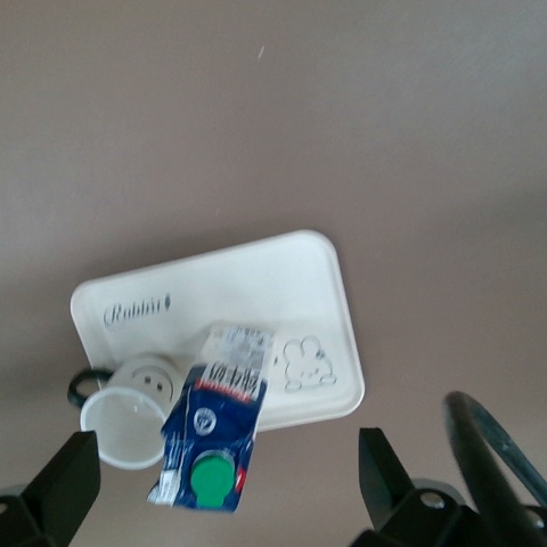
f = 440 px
Relative to where the gripper currently aims, the green round cap @ (x=213, y=470) lies 2 cm to the left and 10 cm down.
Measured from the fingertips, the cup @ (x=127, y=410) is 38 cm away.
For the fingertips to be even with the green round cap @ (x=213, y=470), the arm must advance 15 cm.
